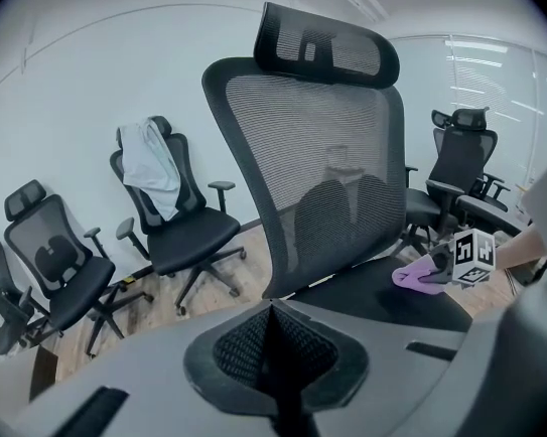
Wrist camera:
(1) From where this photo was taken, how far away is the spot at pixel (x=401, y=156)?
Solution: 13.8 in
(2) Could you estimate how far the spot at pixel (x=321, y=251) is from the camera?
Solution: 13.0 in
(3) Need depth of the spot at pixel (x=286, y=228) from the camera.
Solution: 11.3 in
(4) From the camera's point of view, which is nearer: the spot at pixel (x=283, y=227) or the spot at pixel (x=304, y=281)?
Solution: the spot at pixel (x=283, y=227)
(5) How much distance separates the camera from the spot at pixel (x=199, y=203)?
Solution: 40.8 in
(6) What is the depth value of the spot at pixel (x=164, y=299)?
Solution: 34.2 in
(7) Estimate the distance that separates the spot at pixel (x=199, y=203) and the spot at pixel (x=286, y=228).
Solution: 37.1 in
